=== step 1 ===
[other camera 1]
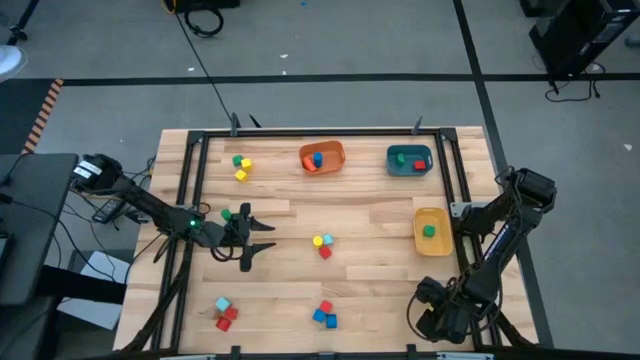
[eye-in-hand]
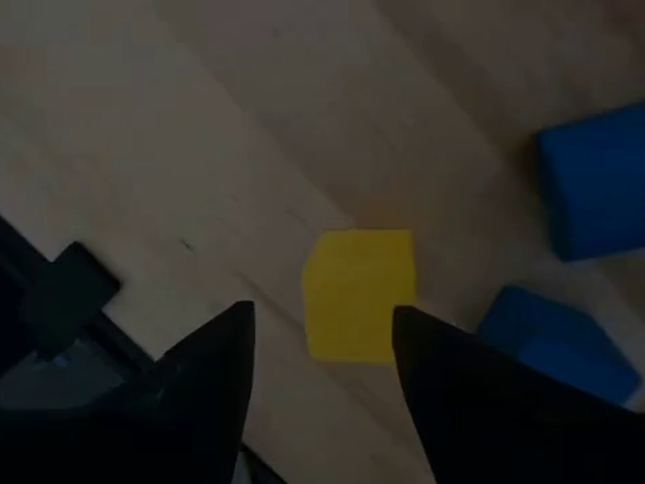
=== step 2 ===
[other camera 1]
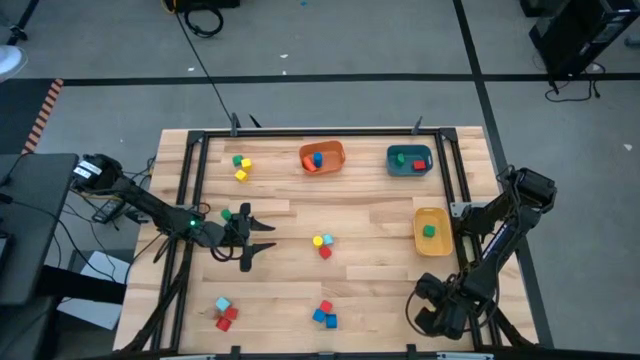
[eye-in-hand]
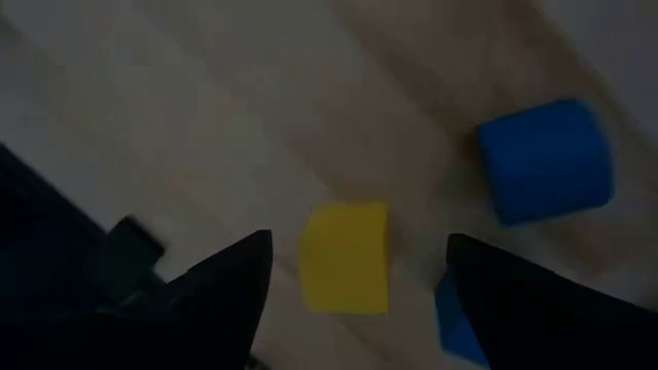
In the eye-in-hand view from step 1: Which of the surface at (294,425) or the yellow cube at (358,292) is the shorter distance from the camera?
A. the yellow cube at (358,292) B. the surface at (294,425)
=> A.
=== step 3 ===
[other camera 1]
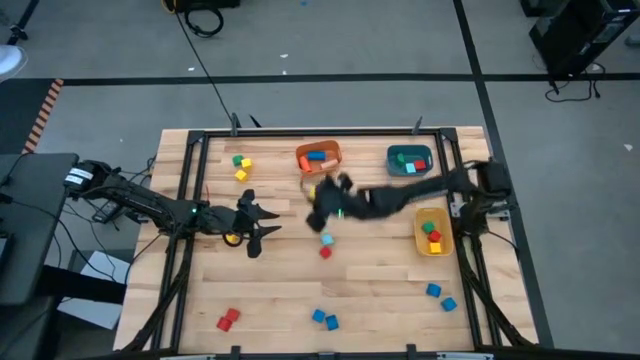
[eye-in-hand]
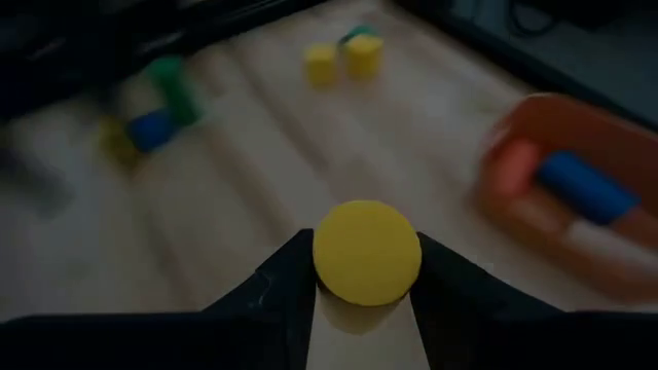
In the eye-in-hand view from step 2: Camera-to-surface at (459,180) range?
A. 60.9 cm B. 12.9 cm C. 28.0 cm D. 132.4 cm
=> B.
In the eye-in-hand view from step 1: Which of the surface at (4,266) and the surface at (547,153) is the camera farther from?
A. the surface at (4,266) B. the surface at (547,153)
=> A.
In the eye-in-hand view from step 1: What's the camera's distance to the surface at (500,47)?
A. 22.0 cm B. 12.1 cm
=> B.
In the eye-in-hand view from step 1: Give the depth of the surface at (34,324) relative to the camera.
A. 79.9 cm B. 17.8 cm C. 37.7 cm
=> B.
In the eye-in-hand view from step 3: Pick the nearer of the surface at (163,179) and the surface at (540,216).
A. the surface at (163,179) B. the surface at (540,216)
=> B.
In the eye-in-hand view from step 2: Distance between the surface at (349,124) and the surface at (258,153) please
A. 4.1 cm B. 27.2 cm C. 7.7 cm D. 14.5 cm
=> A.
